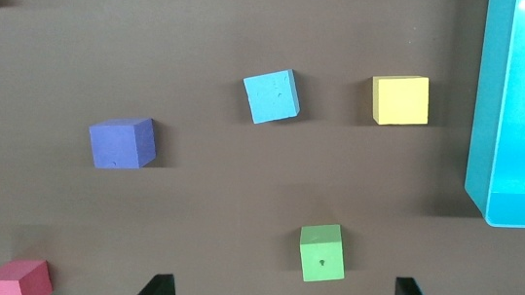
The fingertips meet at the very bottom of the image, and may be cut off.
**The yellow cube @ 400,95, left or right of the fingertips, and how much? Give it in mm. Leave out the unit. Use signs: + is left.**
-126

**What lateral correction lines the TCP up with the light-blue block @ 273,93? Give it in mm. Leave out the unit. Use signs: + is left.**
38

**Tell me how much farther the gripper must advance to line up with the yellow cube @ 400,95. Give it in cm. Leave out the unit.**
32.9

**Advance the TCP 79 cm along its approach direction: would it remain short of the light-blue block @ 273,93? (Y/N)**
N

